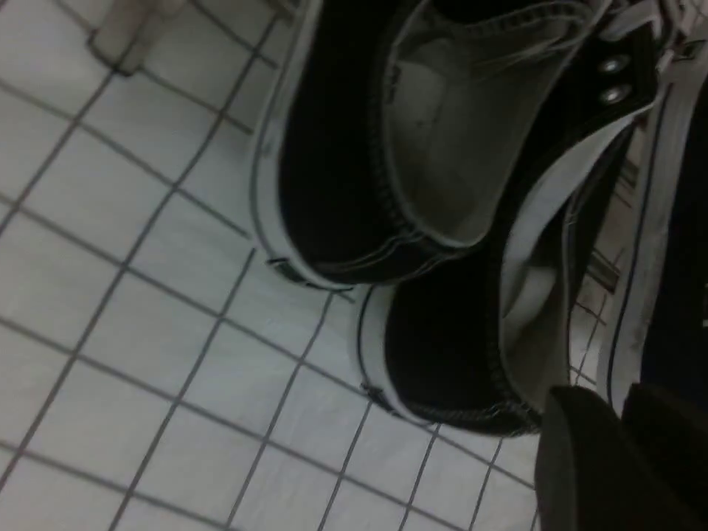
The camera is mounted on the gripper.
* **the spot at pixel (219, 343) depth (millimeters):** 304
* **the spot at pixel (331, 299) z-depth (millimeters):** 338
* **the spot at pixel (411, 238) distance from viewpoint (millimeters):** 190
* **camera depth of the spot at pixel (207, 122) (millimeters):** 306
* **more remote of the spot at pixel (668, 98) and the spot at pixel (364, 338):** spot at pixel (668, 98)
